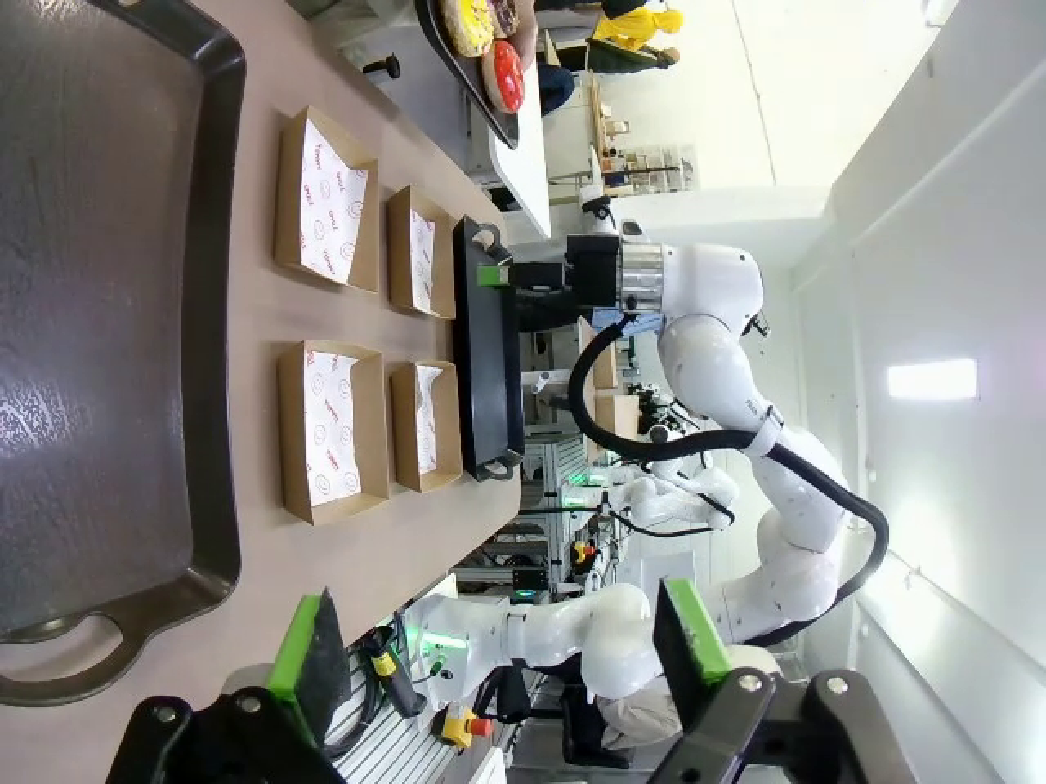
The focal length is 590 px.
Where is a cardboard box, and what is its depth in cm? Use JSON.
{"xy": [368, 371], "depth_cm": 56.3}
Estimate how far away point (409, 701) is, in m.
0.852
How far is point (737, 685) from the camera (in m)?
0.086
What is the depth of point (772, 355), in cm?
451.4
